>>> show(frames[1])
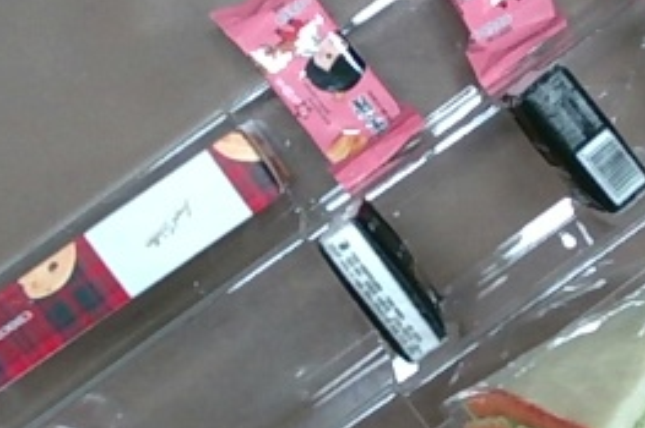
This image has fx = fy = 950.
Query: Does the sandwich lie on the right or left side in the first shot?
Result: right
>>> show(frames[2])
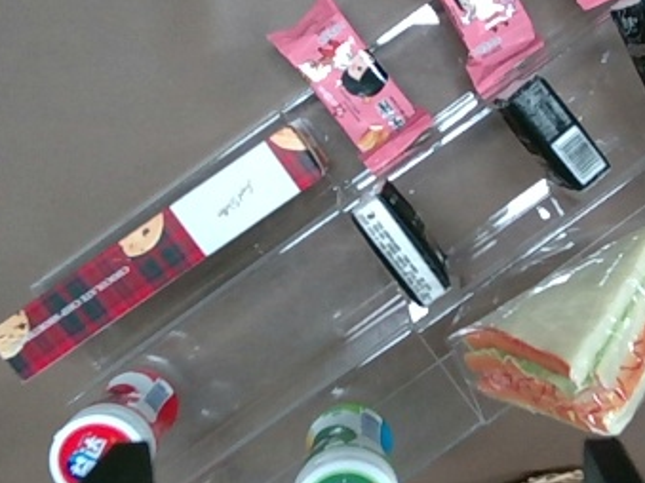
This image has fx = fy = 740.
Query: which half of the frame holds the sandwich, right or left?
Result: right
